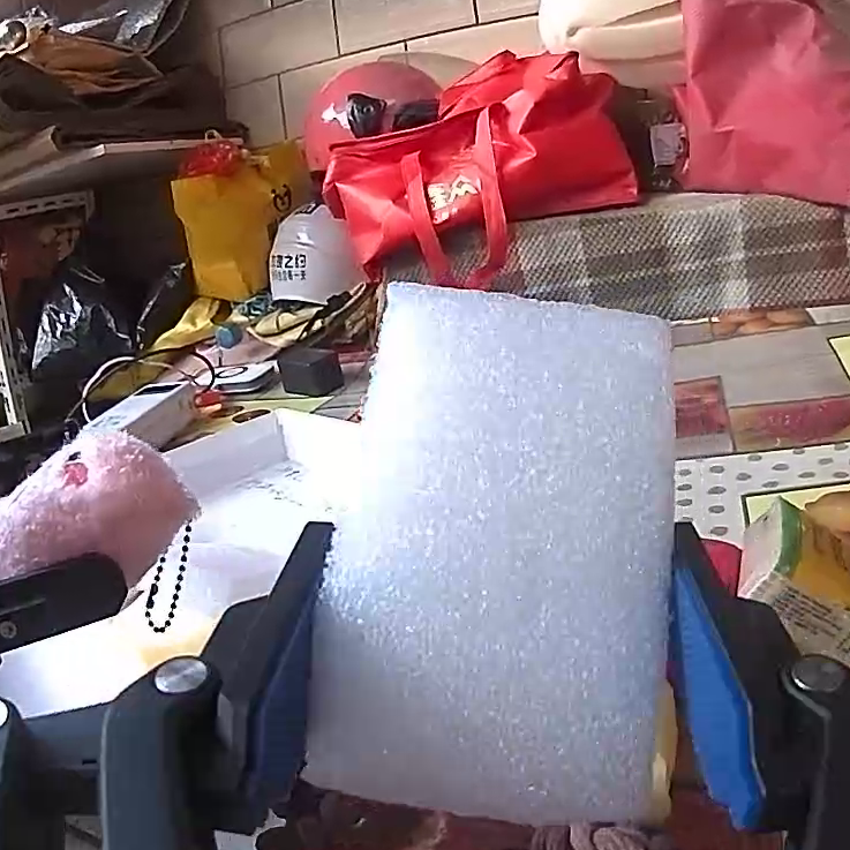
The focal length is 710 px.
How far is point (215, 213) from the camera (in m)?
1.076
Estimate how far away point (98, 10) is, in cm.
124.3
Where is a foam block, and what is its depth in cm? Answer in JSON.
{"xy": [491, 621], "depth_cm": 9.7}
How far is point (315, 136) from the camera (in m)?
1.067
